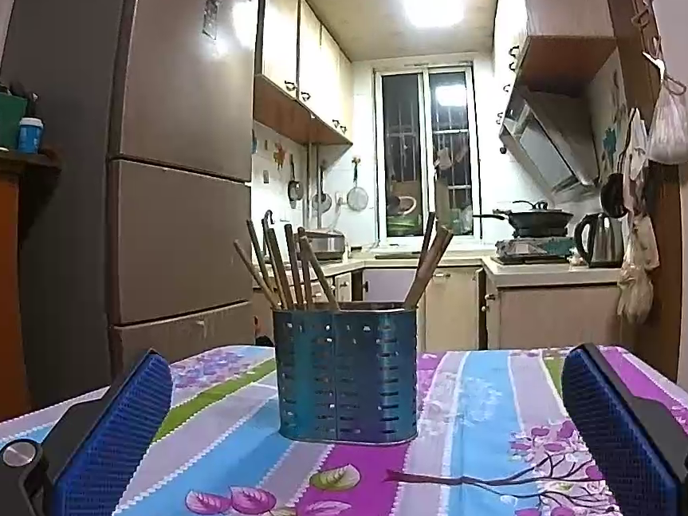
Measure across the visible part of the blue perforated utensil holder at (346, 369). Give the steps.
True size ~ 14.0 cm
Opposite edges: (277, 374), (415, 374)
Size in the image = 415 - 277 = 138 px
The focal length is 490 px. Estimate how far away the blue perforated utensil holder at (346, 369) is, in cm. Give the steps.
Distance = focal length * true size / size in the image = 490 * 14.0 / 138 = 49.7 cm
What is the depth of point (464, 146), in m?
3.73
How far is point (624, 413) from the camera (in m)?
0.08
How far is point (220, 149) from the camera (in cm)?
128.6
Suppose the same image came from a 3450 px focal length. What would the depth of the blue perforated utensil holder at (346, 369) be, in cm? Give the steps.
Distance = focal length * true size / size in the image = 3450 * 14.0 / 138 = 350.0 cm
